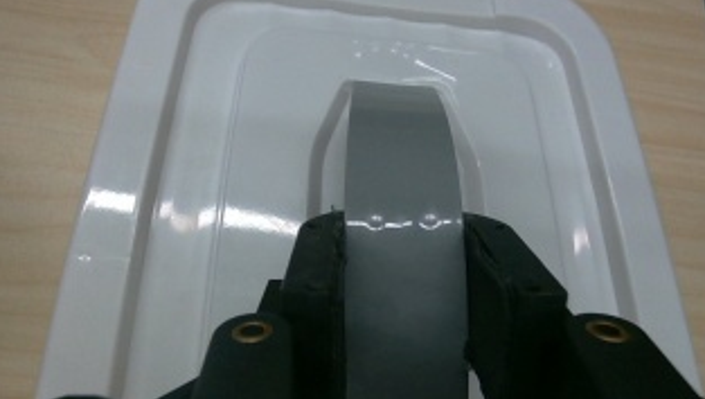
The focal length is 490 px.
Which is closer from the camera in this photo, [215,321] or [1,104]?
[215,321]

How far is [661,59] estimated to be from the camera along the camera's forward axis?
0.19 metres

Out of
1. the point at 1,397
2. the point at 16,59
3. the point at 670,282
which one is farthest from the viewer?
the point at 16,59

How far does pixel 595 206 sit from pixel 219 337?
0.14 m

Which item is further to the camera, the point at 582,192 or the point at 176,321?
the point at 582,192

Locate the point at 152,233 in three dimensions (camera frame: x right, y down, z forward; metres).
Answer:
(-0.062, 0.011, 0.153)

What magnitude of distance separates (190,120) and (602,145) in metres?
0.14

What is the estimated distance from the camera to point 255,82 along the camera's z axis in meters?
0.17

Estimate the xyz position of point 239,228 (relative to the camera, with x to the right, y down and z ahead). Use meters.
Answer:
(-0.035, 0.009, 0.155)

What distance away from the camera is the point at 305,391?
0.07 m

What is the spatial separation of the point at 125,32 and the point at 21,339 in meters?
0.11

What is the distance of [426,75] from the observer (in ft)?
0.60

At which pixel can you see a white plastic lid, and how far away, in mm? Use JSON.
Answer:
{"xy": [163, 210], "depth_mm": 156}

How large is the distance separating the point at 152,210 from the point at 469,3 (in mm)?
140

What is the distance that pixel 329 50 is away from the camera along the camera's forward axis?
0.18 m

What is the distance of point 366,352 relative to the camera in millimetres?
91

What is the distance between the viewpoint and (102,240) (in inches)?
5.90

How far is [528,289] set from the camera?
75 mm
